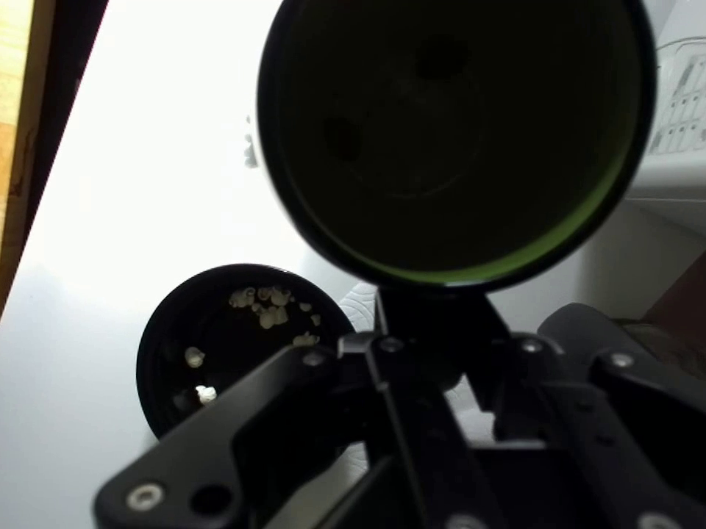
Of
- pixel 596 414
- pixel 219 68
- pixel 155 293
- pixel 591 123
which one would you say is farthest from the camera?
pixel 155 293

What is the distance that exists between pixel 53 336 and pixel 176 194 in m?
0.174

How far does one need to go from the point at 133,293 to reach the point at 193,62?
7.94 inches

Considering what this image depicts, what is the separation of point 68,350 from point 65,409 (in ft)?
0.188

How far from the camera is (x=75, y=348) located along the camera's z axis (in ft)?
1.553

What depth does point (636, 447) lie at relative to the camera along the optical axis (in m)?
0.089

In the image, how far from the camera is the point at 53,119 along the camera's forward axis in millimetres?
479

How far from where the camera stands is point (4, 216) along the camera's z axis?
46.0 cm

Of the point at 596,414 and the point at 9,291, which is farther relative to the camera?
the point at 9,291

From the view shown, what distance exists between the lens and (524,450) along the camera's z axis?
97 millimetres

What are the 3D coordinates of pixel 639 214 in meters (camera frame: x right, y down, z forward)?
(0.226, -0.039, 0.438)

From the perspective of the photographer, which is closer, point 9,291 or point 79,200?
point 79,200

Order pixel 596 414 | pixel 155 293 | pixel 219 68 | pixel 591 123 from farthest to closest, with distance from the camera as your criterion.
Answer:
pixel 155 293, pixel 219 68, pixel 591 123, pixel 596 414

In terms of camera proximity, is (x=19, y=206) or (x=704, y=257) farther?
(x=19, y=206)

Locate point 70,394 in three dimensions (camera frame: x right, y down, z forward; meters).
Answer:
(-0.257, 0.118, 0.480)

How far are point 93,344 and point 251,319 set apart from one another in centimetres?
14.9

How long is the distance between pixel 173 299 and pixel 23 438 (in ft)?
0.764

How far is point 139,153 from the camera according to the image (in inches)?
17.57

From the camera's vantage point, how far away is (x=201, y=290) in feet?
1.366

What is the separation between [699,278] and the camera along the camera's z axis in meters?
0.444

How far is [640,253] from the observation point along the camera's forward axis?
0.443 metres

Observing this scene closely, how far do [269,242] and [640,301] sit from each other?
0.307m

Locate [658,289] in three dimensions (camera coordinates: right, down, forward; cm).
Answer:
(24.6, 2.0, 44.7)
